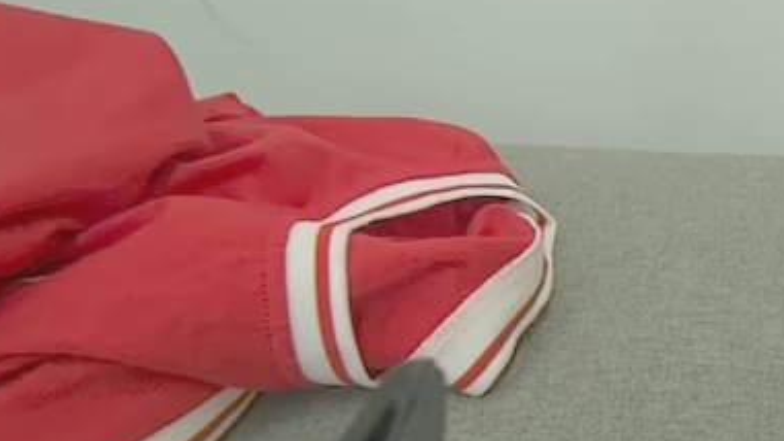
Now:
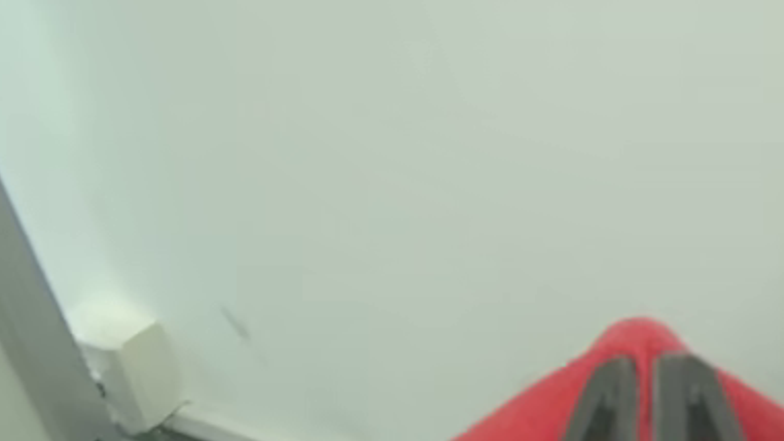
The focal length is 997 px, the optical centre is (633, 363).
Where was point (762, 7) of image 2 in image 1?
out of view
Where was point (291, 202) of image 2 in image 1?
out of view
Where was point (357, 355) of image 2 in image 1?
out of view
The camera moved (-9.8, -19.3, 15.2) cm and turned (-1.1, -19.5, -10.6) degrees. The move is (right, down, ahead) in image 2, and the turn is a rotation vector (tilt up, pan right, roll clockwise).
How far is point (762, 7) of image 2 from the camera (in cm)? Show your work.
Same point in image 1: out of view, so can't triangulate
Depth ≈ 46.0 cm
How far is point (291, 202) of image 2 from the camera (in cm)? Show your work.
Same point in image 1: out of view, so can't triangulate
Depth ≈ 65.5 cm
